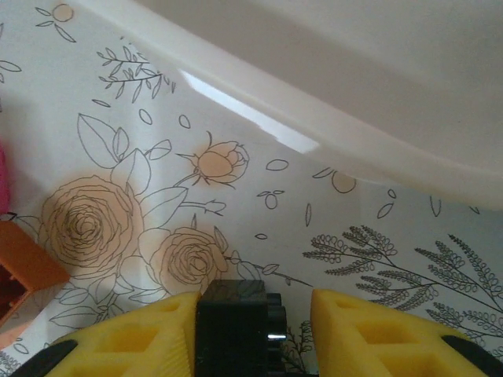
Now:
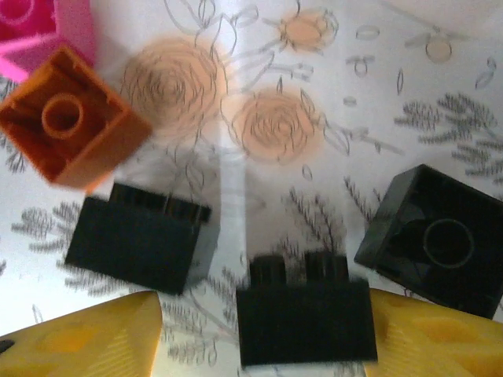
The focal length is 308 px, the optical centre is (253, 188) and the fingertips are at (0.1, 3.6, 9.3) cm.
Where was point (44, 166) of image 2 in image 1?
out of view
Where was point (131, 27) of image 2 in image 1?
[46, 162]
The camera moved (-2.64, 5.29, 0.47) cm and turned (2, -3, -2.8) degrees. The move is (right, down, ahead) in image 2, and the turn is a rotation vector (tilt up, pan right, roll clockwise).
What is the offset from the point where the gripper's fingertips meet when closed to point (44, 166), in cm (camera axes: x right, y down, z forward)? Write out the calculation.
Same point in image 1: out of view, so can't triangulate
Depth by eye ~ 9.0 cm
Right of the camera = (x - centre x) * depth / focal length = (44 - 253) * 9.0 / 308 = -6.1 cm
Down from the camera = (y - centre y) * depth / focal length = (166 - 188) * 9.0 / 308 = -0.6 cm
Offset = (right, down, depth) - fingertips = (-6.1, -0.6, 9.0) - (0.1, 3.6, 9.3) = (-6.2, -4.2, -0.3) cm
Between the fingers? no
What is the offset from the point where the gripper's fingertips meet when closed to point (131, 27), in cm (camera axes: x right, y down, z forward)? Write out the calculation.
Same point in image 1: (46, 162)
Lens distortion: small
Corrected for the turn = (46, 162) rotated by (-2, 3, 2.8) degrees = (70, 164)
Parallax in y = 164 - 27 = 137 px
Pixels from centre = 164 - 188 = -24 px
Depth = (focal length * move down - pixels from centre * move ahead) / parallax = (308 * 5.29 - (-24) * 0.47) / 137 = (1629.32 - (-11.28)) / 137 = 1640.6 / 137 = 12.0 cm
Right of the camera = (x - centre x) * depth / focal length = (131 - 253) * 12.0 / 308 = -4.8 cm
Down from the camera = (y - centre y) * depth / focal length = (27 - 188) * 12.0 / 308 = -6.3 cm
Offset = (right, down, depth) - fingertips = (-4.8, -6.3, 12.0) - (0.1, 3.6, 9.3) = (-4.9, -9.9, 2.7) cm
Between the fingers? no
